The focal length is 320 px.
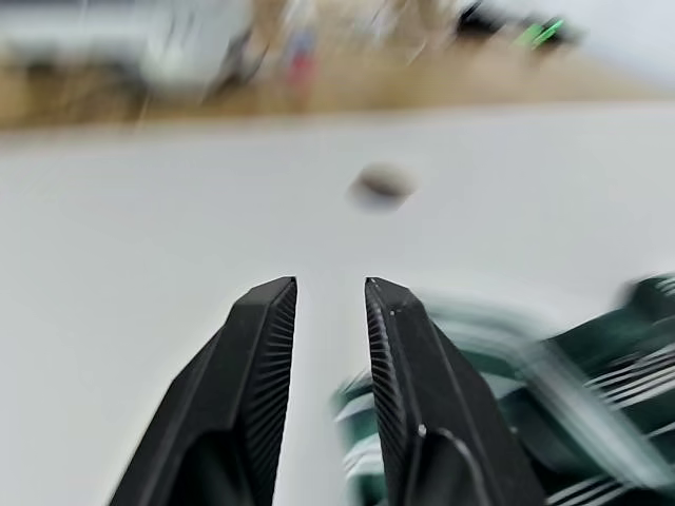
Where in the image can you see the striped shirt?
(592, 368)

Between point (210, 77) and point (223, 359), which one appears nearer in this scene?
point (223, 359)

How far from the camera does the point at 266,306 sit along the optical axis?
0.074m

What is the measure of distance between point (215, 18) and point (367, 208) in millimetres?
256

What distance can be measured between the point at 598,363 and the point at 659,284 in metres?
0.092

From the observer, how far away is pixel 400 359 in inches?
2.41

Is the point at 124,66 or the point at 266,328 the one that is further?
the point at 124,66

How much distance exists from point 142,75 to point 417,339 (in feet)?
1.319

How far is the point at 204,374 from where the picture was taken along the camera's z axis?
0.198 ft

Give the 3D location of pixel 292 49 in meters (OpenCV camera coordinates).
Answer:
(-0.058, -0.269, 0.387)

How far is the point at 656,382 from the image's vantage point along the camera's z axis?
156 mm

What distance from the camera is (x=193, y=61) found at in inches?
12.52

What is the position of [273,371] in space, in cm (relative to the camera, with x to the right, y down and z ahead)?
(-1.4, 2.1, 6.8)

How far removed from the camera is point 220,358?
2.45 inches

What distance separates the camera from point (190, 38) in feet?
0.997

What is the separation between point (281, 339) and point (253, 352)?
0.012m

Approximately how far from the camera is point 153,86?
33.7cm
